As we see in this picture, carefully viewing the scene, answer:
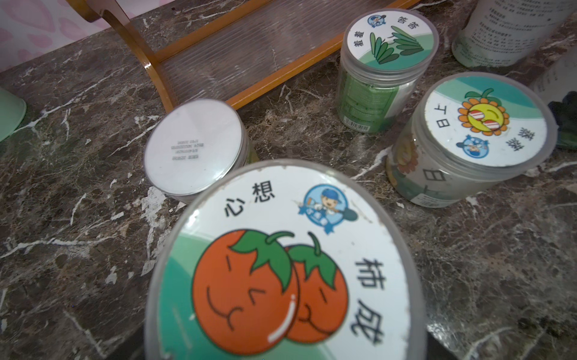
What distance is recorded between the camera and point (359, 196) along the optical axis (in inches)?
2.64

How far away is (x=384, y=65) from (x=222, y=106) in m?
0.145

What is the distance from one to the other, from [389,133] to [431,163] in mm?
98

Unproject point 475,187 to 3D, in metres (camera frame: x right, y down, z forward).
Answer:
(0.149, 0.006, 0.155)

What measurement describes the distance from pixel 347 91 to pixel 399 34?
62 millimetres

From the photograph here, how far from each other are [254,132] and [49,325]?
315 millimetres

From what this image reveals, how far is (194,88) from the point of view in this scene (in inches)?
12.65

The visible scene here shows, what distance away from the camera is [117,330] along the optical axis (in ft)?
0.699

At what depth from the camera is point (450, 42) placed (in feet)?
0.935

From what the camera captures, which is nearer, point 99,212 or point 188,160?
point 188,160

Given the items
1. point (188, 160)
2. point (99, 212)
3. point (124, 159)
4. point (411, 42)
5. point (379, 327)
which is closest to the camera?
point (379, 327)

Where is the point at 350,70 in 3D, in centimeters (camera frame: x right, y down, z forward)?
(6.6, -9.9, 19.7)

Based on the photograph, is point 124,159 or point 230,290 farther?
point 124,159

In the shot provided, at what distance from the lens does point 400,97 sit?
0.663 feet

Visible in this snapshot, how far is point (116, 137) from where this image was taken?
315 millimetres

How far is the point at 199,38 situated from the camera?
1.137 feet

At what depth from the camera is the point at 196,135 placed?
0.538 feet

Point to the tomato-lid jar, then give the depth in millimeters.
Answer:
[281,265], 58 millimeters
